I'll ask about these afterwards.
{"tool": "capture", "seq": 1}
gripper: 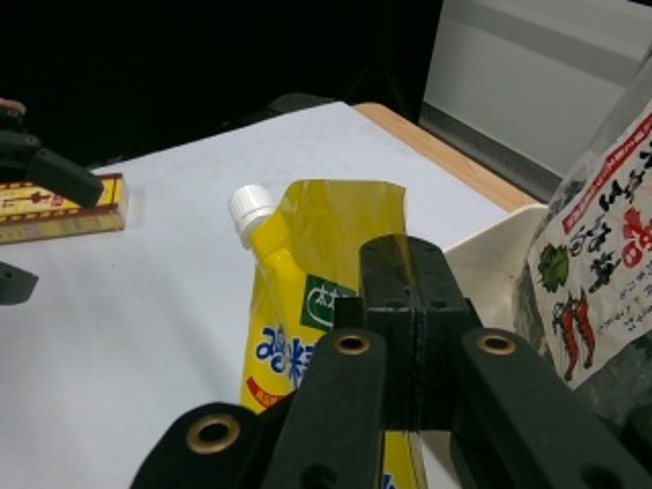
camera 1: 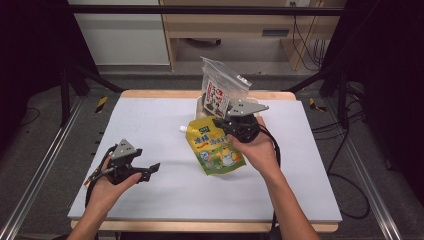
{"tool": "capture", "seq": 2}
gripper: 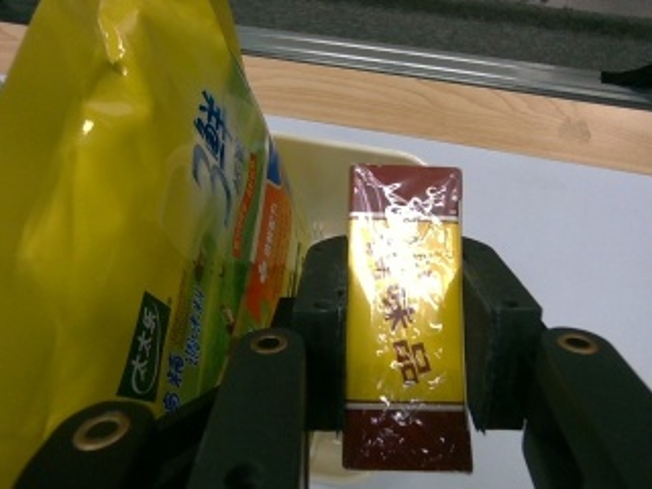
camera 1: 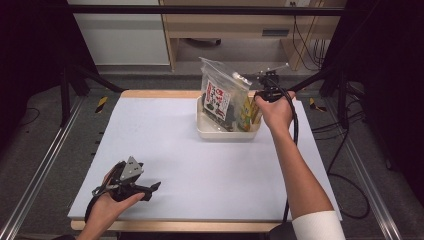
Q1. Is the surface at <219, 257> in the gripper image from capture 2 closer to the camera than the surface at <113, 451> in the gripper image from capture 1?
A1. Yes.

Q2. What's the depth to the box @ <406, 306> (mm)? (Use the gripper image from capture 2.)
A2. 90 mm.

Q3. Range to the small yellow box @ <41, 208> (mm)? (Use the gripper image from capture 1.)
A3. 399 mm.

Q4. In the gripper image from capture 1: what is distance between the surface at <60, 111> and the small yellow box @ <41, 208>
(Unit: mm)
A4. 921 mm.

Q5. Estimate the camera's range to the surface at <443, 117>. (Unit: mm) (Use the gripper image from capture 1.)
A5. 1739 mm.

